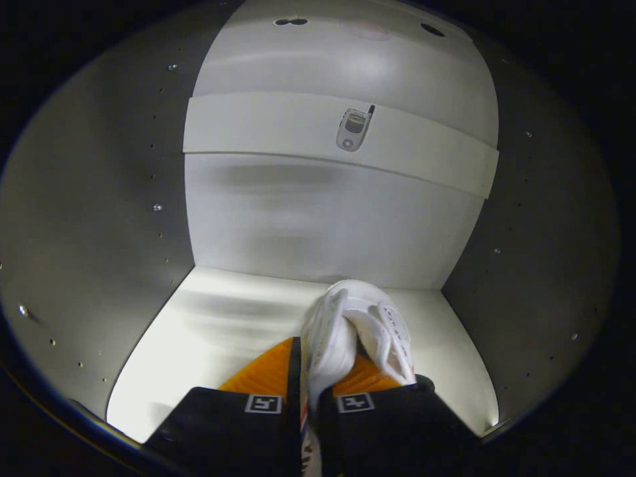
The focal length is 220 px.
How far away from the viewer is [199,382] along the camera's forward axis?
9.4cm

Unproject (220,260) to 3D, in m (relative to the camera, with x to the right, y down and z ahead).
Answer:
(-0.108, 0.028, 0.224)

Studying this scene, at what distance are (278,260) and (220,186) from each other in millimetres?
107

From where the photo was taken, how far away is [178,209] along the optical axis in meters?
0.182

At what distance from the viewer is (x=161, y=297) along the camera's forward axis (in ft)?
0.519

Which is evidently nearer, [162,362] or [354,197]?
[162,362]

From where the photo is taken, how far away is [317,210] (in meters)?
0.206

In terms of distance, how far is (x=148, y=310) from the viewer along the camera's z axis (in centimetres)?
13.6

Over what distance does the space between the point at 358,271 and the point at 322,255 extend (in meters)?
0.049

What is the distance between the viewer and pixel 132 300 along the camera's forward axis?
117 mm

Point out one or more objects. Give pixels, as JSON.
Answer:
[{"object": "cabinet", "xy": [93, 218]}]

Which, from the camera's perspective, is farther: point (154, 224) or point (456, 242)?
point (456, 242)

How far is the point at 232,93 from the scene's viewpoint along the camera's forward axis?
0.477ft

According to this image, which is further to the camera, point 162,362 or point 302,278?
point 302,278

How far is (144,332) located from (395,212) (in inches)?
10.63

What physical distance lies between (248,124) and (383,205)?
15.6 centimetres

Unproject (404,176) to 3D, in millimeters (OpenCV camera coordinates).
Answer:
(84, -69, 192)

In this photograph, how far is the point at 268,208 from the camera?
0.202 meters
